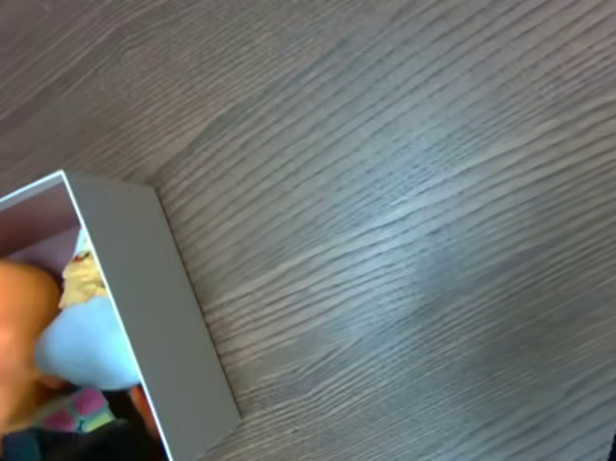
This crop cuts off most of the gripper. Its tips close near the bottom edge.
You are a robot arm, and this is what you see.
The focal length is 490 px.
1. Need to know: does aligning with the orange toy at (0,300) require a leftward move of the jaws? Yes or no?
yes
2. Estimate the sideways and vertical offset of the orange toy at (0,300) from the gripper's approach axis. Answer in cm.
25.4 to the left and 8.7 down
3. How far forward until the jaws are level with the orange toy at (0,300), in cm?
22.2
